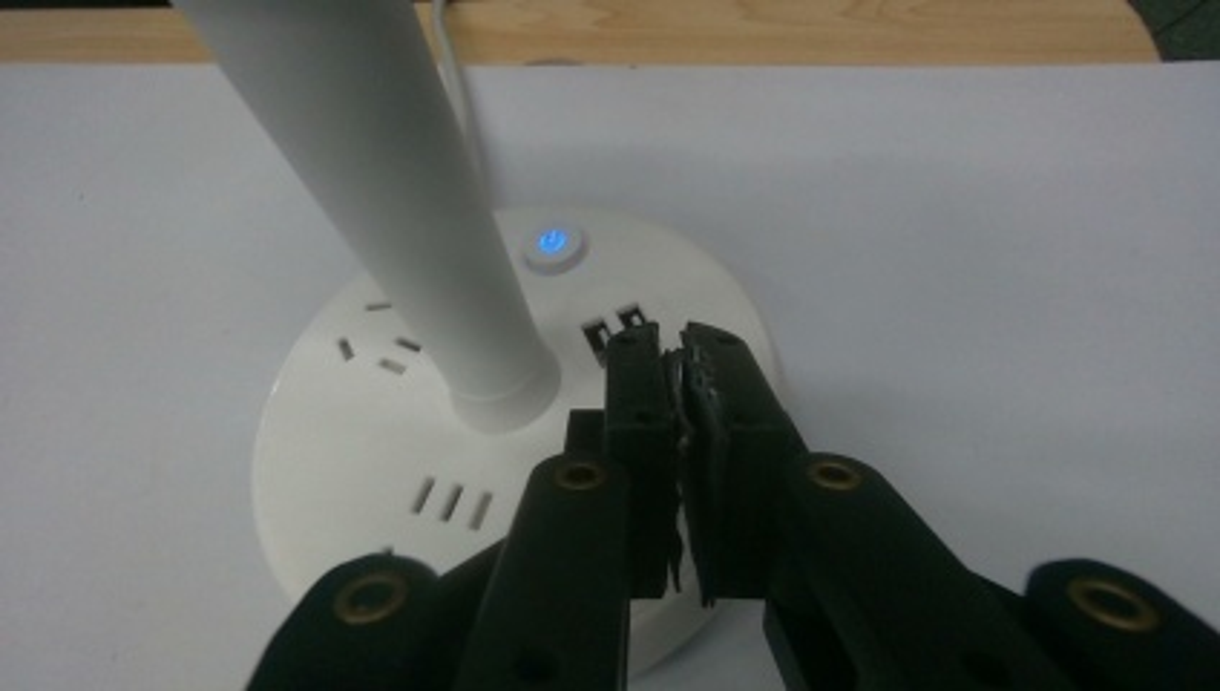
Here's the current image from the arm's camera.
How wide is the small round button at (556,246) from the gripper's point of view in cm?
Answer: Approx. 1.5 cm.
